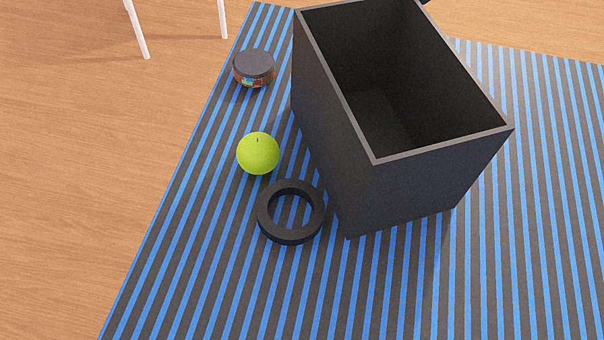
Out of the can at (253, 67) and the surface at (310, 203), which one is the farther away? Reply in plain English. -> It would be the can at (253, 67).
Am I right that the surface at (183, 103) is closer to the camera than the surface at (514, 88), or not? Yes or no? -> No.
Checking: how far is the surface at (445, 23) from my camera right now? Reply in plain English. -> About 221 cm.
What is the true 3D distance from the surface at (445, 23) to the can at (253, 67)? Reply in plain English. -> Just about 171 cm.
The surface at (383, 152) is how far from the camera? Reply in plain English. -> Approximately 77 cm.
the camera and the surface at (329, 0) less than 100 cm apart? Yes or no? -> No.
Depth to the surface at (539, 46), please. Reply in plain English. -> The surface at (539, 46) sits about 215 cm away.
